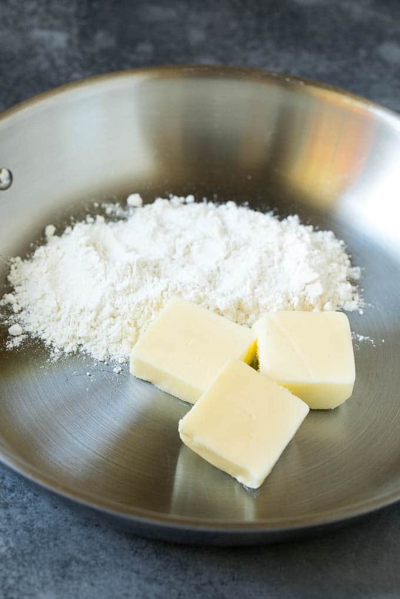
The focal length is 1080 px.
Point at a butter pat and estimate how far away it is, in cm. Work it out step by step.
Location: (242, 423)
Endpoints: (202, 456), (285, 389)
Span in pixels = sqrt((285 - 202)^2 + (456 - 389)^2) = 107 px
Physical span: about 3.4 cm
Depth = focal length * physical span / span in pixels = 1080 * 3.4 / 107 = 34.3 cm
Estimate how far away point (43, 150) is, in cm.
44.3
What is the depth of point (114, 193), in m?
0.450
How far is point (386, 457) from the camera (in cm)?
35.9
